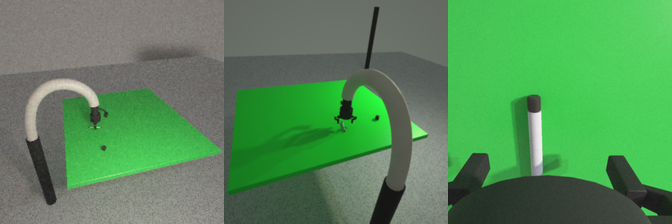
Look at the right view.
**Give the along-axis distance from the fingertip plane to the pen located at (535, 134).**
Close to 1.4 cm.

